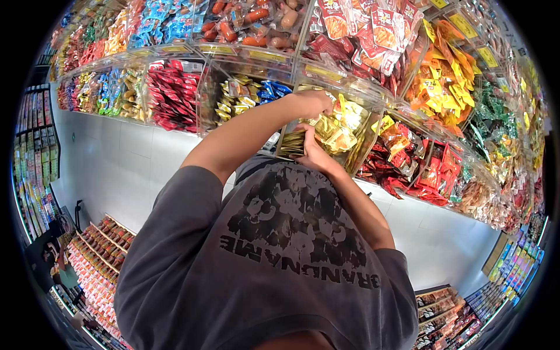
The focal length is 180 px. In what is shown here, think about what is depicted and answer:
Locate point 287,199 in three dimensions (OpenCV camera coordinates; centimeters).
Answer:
(0.8, 4.4, 32.6)

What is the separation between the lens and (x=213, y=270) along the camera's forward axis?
0.147m

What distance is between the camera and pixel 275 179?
359 millimetres

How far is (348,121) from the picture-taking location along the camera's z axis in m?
0.491

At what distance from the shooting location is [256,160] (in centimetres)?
51.5

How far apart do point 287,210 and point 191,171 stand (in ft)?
0.549

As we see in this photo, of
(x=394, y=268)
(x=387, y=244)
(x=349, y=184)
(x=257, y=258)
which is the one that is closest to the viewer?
(x=257, y=258)

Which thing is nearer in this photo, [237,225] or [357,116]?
[237,225]

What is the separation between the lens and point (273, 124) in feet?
1.026

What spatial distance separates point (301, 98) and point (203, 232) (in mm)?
312

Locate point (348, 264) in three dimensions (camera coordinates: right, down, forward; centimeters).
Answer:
(8.8, 12.2, 21.1)

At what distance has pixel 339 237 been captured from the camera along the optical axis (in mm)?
269

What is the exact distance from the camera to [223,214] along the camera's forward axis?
0.232m

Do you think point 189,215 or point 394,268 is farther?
point 394,268

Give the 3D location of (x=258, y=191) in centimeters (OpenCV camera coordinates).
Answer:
(-4.4, 2.9, 31.8)

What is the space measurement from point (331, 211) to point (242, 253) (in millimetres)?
216

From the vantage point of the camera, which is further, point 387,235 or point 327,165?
point 327,165

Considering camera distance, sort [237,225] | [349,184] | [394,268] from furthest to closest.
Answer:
1. [349,184]
2. [394,268]
3. [237,225]

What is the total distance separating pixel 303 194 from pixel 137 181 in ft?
5.291

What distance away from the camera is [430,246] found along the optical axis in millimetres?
1762

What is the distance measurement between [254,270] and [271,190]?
0.578ft

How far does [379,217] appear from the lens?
36.5cm

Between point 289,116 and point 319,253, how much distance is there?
24.9 cm
